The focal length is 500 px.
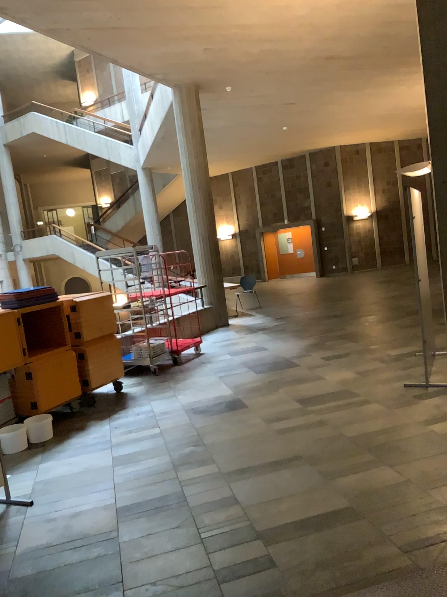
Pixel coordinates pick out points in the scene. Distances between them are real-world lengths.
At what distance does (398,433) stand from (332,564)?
1594 millimetres

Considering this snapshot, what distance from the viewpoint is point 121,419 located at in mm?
4941

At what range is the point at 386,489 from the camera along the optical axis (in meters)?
3.03

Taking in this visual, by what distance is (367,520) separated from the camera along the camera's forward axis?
2752 mm

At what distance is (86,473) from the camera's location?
3848mm

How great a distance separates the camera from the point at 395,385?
486 centimetres

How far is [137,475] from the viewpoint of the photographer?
3689mm

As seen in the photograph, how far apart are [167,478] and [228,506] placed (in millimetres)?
650

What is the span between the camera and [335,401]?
15.4 feet

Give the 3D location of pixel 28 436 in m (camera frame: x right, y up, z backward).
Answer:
(-1.77, -1.25, -4.49)

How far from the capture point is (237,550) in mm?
2660

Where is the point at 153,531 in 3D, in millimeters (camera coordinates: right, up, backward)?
(-416, -1380, -2928)

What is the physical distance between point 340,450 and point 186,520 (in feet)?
4.22

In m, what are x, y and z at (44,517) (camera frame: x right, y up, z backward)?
(-1.18, -1.44, -3.25)

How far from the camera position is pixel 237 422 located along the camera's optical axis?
14.7ft
